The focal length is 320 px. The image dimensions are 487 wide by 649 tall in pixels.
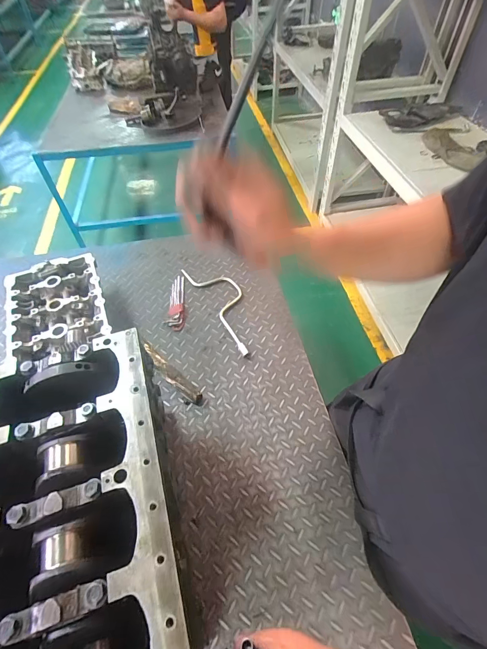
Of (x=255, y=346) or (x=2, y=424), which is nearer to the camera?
(x=2, y=424)

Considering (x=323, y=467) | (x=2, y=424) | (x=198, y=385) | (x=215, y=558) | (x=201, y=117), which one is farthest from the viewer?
(x=201, y=117)

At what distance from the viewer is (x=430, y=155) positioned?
1.42 meters

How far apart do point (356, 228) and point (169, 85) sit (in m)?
2.11

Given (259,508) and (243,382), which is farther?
(243,382)

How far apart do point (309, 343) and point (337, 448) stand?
3.360 feet

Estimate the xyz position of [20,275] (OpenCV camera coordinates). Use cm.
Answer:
(-62.6, -13.7, 89.5)

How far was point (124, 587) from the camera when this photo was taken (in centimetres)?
34.3

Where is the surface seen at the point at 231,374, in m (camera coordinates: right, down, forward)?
(-0.034, 0.137, 0.879)

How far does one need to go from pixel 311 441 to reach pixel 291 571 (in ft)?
0.83

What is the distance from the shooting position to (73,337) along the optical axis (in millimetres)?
609

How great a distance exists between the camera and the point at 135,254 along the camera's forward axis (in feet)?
3.76

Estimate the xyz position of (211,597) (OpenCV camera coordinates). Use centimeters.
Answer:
(-6.0, 50.9, 59.3)

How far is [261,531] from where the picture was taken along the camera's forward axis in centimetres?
64.8

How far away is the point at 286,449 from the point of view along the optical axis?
2.452 feet

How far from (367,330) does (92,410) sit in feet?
5.14

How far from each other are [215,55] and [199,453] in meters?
2.24

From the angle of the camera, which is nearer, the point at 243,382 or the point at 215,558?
the point at 215,558

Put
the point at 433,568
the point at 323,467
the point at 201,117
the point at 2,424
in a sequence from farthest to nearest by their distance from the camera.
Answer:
the point at 201,117
the point at 323,467
the point at 2,424
the point at 433,568

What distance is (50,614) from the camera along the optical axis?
0.33 m

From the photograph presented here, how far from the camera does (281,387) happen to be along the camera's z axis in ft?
2.79

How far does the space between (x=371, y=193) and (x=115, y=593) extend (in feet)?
8.12

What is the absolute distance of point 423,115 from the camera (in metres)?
1.59
